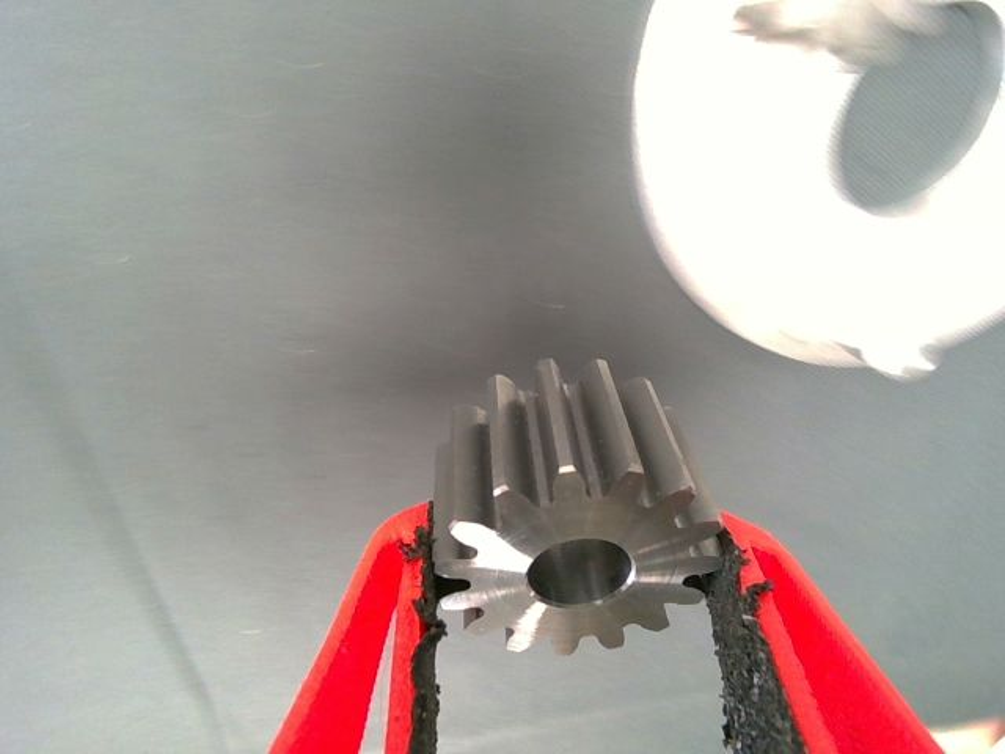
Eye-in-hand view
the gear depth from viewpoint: 79mm
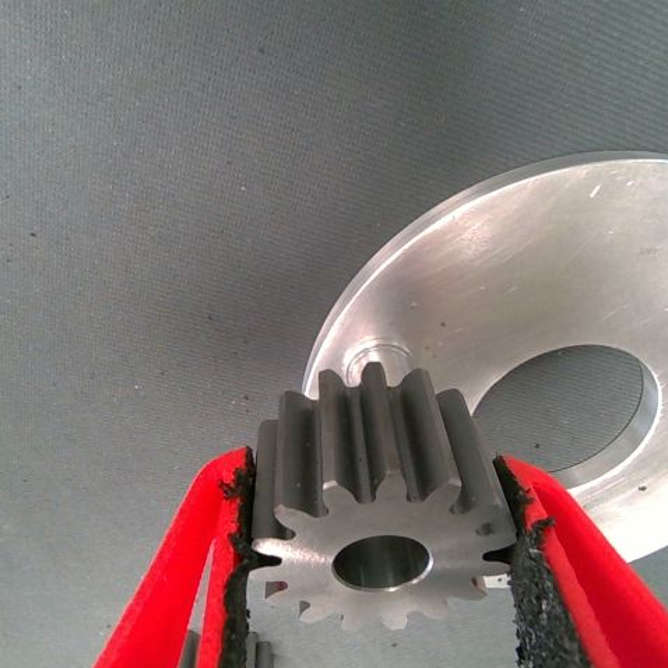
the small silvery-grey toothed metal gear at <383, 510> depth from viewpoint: 77mm
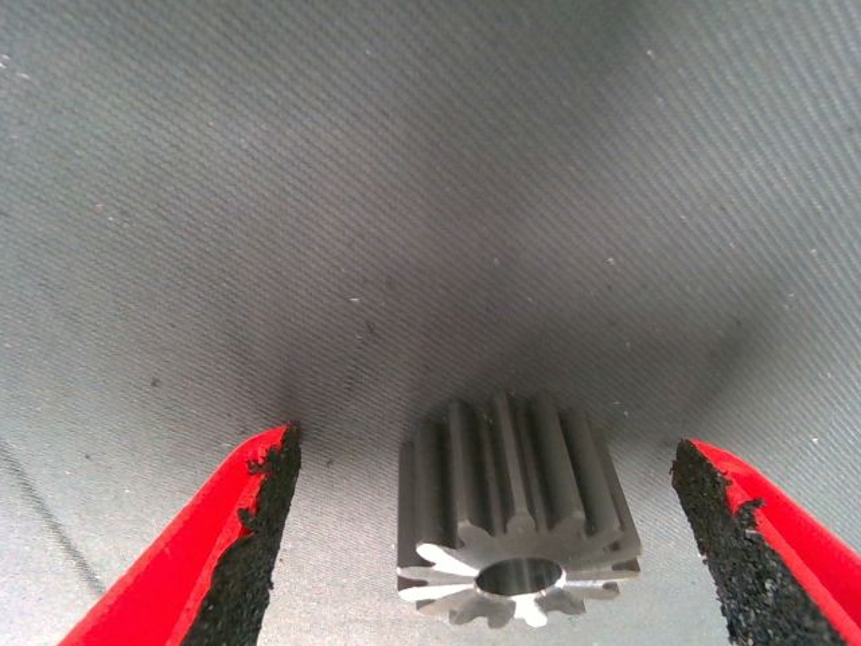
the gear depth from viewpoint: 75mm
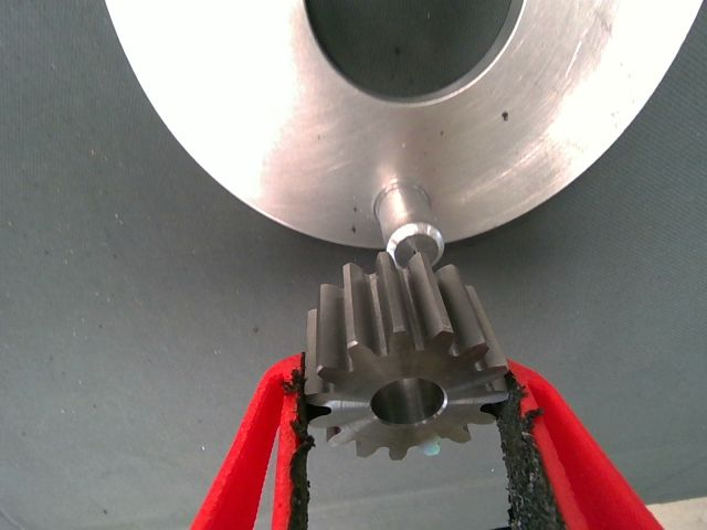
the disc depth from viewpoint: 105mm
